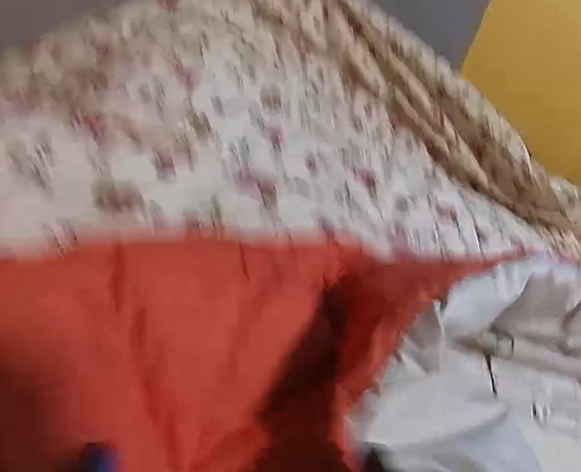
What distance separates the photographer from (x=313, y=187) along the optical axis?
0.41 meters

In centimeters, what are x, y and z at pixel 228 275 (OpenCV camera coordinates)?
(-2.2, 1.4, 16.4)

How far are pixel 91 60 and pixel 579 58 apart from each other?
0.82 m

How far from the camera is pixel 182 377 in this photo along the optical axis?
0.13 m

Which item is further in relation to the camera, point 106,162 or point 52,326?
point 106,162

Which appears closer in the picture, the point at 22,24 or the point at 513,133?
the point at 513,133

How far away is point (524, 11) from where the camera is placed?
2.320 ft

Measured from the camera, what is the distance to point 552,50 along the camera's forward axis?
0.73m

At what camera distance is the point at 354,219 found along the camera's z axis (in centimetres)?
40.4

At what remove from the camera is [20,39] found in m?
1.14

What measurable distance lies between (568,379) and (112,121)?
367mm

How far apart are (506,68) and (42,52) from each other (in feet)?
2.39

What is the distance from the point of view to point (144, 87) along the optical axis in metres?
0.38

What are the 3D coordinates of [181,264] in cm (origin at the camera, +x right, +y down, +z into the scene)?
(-3.7, 0.9, 15.8)

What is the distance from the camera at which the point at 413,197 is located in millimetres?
468

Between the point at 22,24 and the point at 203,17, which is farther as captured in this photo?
the point at 22,24

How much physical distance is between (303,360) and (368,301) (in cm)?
3.4

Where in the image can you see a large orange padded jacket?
[160,404]
